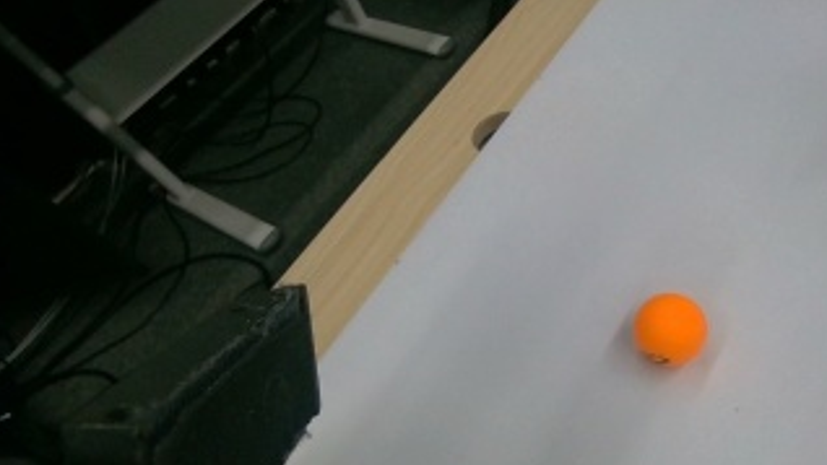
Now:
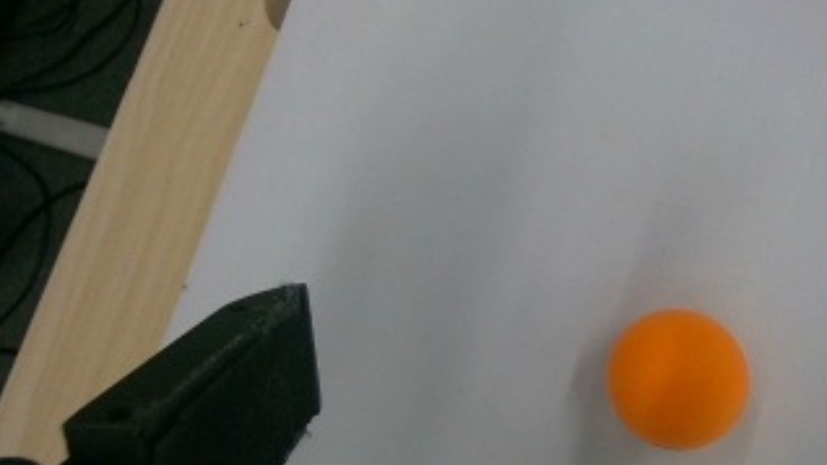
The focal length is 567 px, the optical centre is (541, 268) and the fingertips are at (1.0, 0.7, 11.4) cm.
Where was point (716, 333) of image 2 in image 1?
[693, 308]
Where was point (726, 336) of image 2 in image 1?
[699, 310]
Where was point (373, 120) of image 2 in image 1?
[523, 201]
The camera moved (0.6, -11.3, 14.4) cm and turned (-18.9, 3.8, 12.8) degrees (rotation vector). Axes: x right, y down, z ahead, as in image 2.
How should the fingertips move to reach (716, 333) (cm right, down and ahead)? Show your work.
In image 1: (693, 308)
Lens distortion: small
With the camera's turn undone = (693, 308) rotated by (18.9, -3.8, -12.8) degrees = (643, 88)
Shift in y = 88 - 333 = -245 px
Pixels from centre = 88 - 268 = -180 px
Depth = (focal length × move down - pixels from centre × move ahead) / shift = (567 × (-11.3) - (-180) × 14.4) / (-245) = (-6407.1 - (-2592)) / (-245) = -3815.1 / (-245) = 15.6 cm
Right of the camera = (x - centre x) × depth / focal length = (716 - 541) × 15.6 / 567 = 4.8 cm
Down from the camera = (y - centre y) × depth / focal length = (333 - 268) × 15.6 / 567 = 1.8 cm
From the fingertips = (right, down, depth) - fingertips = (4.8, 1.8, 15.6) - (1.0, 0.7, 11.4) = (3.8, 1.1, 4.2) cm
Between the fingers? no
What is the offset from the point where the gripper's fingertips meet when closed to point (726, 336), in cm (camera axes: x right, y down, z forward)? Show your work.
In image 1: (699, 310)
Lens distortion: small
With the camera's turn undone = (699, 310) rotated by (18.9, -3.8, -12.8) degrees = (649, 89)
Shift in y = 89 - 336 = -247 px
Pixels from centre = 89 - 268 = -179 px
Depth = (focal length × move down - pixels from centre × move ahead) / shift = (567 × (-11.3) - (-179) × 14.4) / (-247) = (-6407.1 - (-2577.6)) / (-247) = -3829.5 / (-247) = 15.5 cm
Right of the camera = (x - centre x) × depth / focal length = (726 - 541) × 15.5 / 567 = 5.1 cm
Down from the camera = (y - centre y) × depth / focal length = (336 - 268) × 15.5 / 567 = 1.9 cm
From the fingertips = (right, down, depth) - fingertips = (5.1, 1.9, 15.5) - (1.0, 0.7, 11.4) = (4.1, 1.2, 4.1) cm
Between the fingers? no
